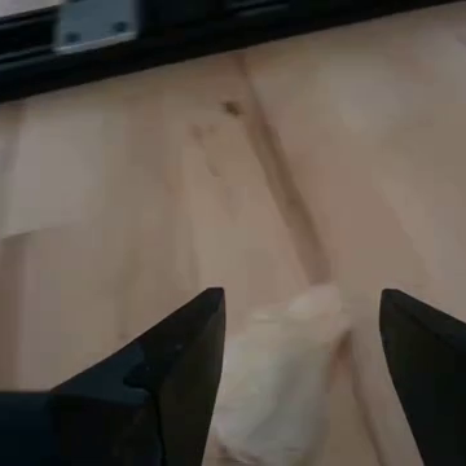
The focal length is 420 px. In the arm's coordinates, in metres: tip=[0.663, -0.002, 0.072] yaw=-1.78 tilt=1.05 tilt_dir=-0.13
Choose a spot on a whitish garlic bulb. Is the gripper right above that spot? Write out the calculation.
Whitish garlic bulb: at (275, 369)
Where the gripper would land: (318, 384)
Error right in the picture ≈ -0.016 m
Error up in the picture ≈ 0.006 m
Picture right, in the arm's axes = (cos(yaw), sin(yaw)) = (cos(-1.78), sin(-1.78)) = (-0.208, -0.978)
Picture up, in the arm's axes = (-sin(yaw), cos(yaw)) = (0.978, -0.208)
Move = error right * picture right + error up * picture up = -0.016 * (-0.208, -0.978) + 0.006 * (0.978, -0.208) = (0.009, 0.014) m
Target = tip + move = (0.663, -0.002) + (0.009, 0.014) = (0.672, 0.012) m
Length of the move = sqrt(0.009^2 + 0.014^2) = 0.017 m
Lined up (within 0.02 m)? 0.017 < 0.02, so yes
